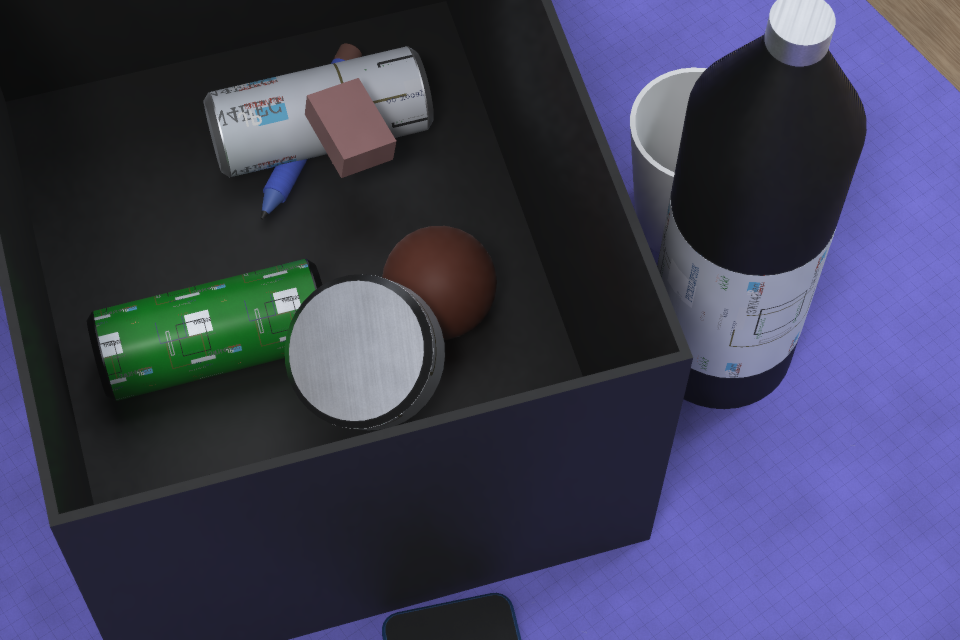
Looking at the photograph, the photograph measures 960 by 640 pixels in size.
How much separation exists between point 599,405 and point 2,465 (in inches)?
15.14

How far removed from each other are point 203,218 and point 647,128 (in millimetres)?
276

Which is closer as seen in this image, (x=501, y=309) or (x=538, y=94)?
(x=538, y=94)

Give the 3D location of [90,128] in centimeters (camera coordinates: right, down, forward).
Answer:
(-24.5, -12.0, 120.5)

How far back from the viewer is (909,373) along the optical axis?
113.2 cm

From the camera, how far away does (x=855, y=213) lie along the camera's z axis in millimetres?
1186

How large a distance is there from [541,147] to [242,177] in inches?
8.40

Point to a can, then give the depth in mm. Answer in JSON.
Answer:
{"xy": [364, 352], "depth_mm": 1047}

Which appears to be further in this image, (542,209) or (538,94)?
(542,209)

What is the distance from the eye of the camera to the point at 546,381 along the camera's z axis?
1.123 meters

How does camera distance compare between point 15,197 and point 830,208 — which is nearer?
point 830,208

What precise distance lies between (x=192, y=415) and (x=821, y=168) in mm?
404

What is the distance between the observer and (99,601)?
928 millimetres

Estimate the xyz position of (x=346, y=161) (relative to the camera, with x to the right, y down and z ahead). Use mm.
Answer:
(-78, -92, 1114)

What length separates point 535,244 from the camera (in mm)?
1166

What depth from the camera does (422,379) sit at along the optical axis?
1040mm

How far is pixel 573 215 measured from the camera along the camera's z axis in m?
1.040

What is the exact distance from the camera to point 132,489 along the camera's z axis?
108.7 cm
